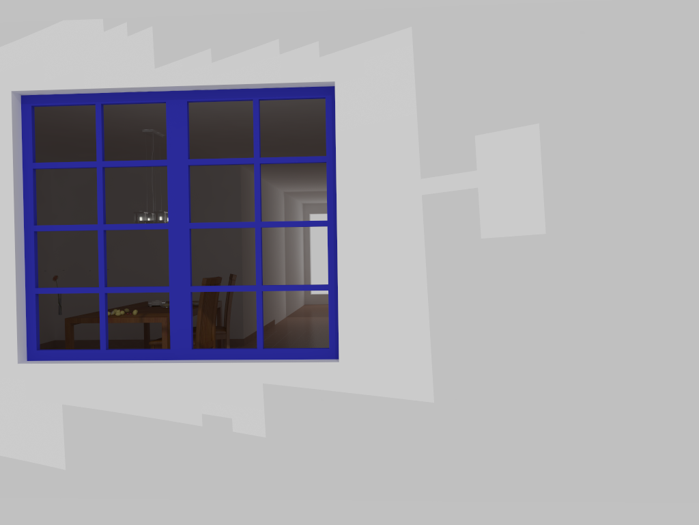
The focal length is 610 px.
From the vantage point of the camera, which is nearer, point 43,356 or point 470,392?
point 470,392

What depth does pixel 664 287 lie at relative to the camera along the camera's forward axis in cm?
301

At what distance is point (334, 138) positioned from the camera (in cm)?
317

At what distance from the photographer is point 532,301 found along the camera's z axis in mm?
3046

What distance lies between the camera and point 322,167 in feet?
28.6

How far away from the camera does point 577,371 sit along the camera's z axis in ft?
9.97

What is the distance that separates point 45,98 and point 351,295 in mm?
1954

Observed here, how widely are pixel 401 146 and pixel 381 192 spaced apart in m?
0.25

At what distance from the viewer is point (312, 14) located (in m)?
3.08

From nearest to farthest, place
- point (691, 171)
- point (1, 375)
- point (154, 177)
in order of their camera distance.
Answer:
point (691, 171) < point (1, 375) < point (154, 177)

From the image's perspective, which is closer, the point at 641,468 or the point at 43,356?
the point at 641,468

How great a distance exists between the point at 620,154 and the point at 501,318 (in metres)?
1.00

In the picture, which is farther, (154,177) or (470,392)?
(154,177)

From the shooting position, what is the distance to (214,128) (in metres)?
5.88

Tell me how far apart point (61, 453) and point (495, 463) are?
7.42 feet

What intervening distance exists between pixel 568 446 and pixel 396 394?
0.90 meters

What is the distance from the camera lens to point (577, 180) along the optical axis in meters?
3.02

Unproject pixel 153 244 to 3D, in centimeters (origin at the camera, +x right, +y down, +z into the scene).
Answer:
(-274, -25, 844)

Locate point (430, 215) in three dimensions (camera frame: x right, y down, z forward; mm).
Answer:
(410, -237, 3066)

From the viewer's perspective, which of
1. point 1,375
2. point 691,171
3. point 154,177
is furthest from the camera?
point 154,177

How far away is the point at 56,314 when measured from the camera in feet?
28.0

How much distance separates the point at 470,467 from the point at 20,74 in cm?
309

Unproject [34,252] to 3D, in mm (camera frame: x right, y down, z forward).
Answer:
(-1698, -53, 3262)
